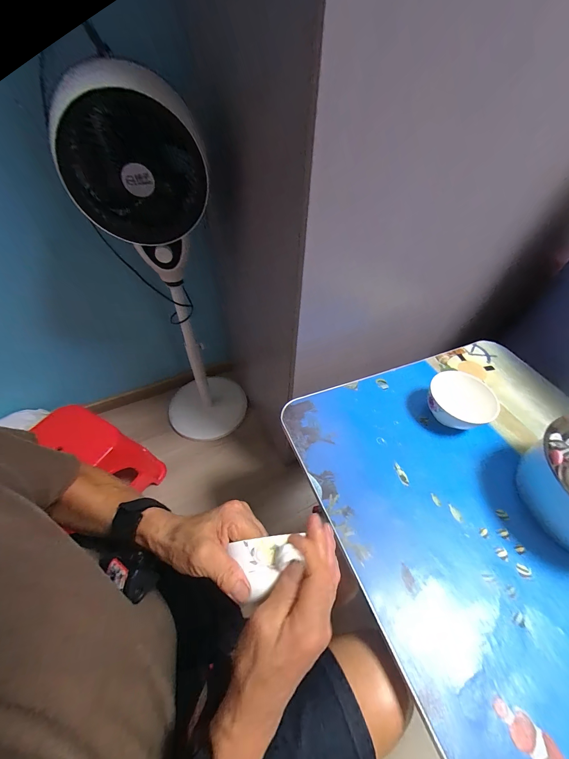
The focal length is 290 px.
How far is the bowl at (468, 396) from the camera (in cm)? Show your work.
Edge pixels: (427, 402), (499, 402)
Actual size ≈ 13.7 cm
Size in the image = 499 − 427 = 72 px
Depth = focal length × actual size ÷ size in the image = 290 × 13.7 ÷ 72 = 55.2 cm
